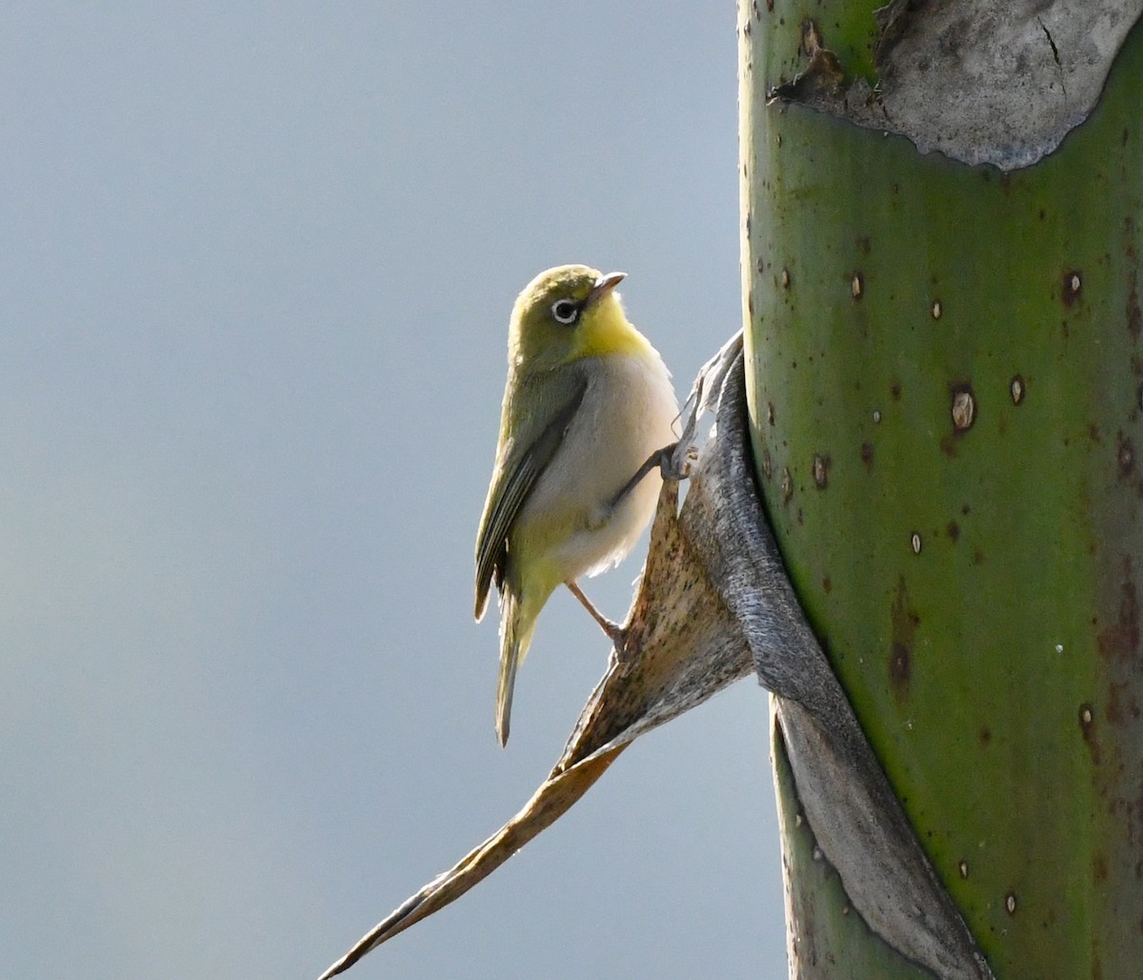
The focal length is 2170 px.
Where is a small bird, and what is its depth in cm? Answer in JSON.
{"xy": [568, 454], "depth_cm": 48.1}
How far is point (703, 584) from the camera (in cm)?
30.7
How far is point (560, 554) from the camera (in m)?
0.49
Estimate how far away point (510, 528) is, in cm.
48.7
